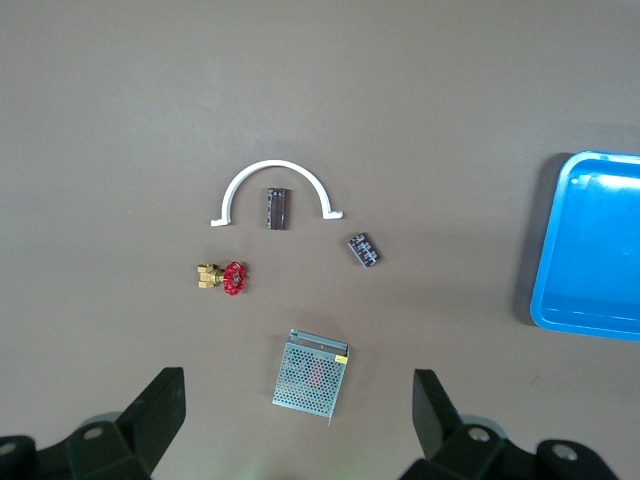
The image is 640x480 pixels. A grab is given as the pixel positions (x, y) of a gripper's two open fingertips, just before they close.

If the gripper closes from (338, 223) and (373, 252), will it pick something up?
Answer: No

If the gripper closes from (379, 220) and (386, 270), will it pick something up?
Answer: No

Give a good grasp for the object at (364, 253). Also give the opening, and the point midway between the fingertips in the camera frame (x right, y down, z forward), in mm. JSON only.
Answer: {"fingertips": [[350, 256], [376, 240]], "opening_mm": 47, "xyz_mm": [62, 7, 596]}

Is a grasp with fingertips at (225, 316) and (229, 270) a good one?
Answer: No

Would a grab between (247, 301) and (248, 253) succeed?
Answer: No

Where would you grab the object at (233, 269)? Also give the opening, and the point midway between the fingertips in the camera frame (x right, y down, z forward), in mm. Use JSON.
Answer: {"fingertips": [[221, 273], [251, 279]], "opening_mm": 49, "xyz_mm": [-136, 51, 611]}

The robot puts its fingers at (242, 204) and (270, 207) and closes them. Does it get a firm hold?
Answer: No

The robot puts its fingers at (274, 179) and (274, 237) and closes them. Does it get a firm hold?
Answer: Yes

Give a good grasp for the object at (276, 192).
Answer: [[264, 207], [292, 209]]

